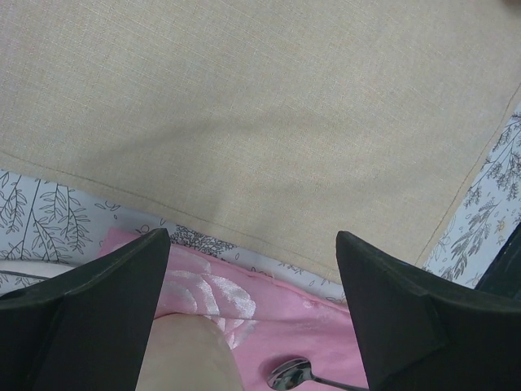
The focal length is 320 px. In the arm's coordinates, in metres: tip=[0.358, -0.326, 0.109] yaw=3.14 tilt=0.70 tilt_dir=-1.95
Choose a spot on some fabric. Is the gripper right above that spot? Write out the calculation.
Fabric: at (252, 122)
Where the gripper would land: (217, 196)
Offset right in the picture ≈ 0.026 m
Offset up in the picture ≈ 0.052 m
Picture right, in the arm's axes = (cos(yaw), sin(yaw)) = (cos(3.14), sin(3.14)) = (-1.000, 0.002)
Picture up, in the arm's axes = (-sin(yaw), cos(yaw)) = (-0.002, -1.000)
Move = offset right × picture right + offset up × picture up = 0.026 × (-1.000, 0.002) + 0.052 × (-0.002, -1.000) = (-0.026, -0.052) m
Goal = tip + move = (0.358, -0.326) + (-0.026, -0.052) = (0.332, -0.378) m
Length of the move = √((-0.026)² + (-0.052)²) = 0.058 m
Lined up (within 0.02 m)? 0.058 ≥ 0.02, so no
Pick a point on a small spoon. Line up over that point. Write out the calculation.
Small spoon: at (294, 372)
Where the gripper would land: (217, 196)
Offset right in the picture ≈ 0.062 m
Offset up in the picture ≈ -0.161 m
Picture right, in the arm's axes = (cos(yaw), sin(yaw)) = (cos(3.14), sin(3.14)) = (-1.000, 0.002)
Picture up, in the arm's axes = (-sin(yaw), cos(yaw)) = (-0.002, -1.000)
Move = offset right × picture right + offset up × picture up = 0.062 × (-1.000, 0.002) + (-0.161) × (-0.002, -1.000) = (-0.062, 0.161) m
Goal = tip + move = (0.358, -0.326) + (-0.062, 0.161) = (0.296, -0.165) m
Length of the move = √((-0.062)² + 0.161²) = 0.173 m
Already lined up (within 0.02 m)? 0.173 ≥ 0.02, so no
